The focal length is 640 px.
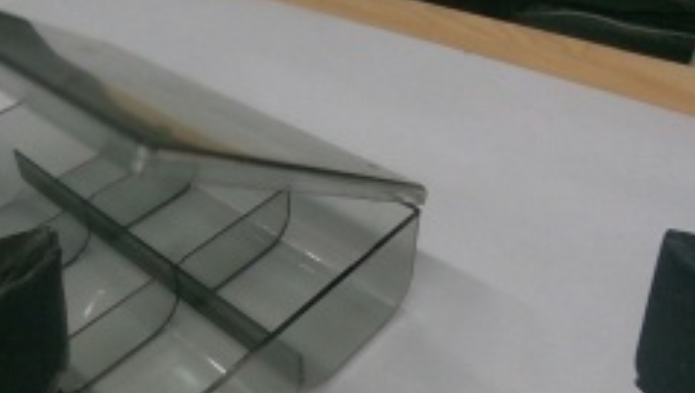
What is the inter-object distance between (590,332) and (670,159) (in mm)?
125

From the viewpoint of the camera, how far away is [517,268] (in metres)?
0.26

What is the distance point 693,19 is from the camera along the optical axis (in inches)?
76.32

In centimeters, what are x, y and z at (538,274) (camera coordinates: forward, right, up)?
(25.6, 7.4, -3.1)

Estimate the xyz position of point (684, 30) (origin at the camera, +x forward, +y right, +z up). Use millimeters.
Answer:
(1885, 933, 460)

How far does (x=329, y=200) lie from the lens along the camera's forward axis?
24.1 cm

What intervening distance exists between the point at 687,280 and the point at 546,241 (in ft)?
0.63

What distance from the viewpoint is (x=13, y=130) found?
0.27m

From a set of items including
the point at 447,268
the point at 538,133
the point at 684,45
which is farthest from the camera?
the point at 684,45

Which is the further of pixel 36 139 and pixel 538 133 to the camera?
pixel 538 133

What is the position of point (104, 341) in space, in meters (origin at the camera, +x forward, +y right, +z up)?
(0.224, -0.089, -0.053)

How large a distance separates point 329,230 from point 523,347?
0.08 m

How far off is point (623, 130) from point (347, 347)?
203 millimetres

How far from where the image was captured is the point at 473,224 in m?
0.28

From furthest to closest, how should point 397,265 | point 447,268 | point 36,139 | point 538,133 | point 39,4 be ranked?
point 39,4 > point 538,133 > point 36,139 > point 447,268 > point 397,265

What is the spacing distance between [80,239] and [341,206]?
0.377ft

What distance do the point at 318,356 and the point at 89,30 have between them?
346 millimetres

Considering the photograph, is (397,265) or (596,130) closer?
(397,265)

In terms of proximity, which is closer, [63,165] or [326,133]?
[63,165]

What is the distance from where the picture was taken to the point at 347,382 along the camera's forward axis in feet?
0.71

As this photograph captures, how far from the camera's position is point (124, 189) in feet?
0.96

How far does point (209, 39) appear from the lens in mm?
426

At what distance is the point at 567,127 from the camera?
0.34m
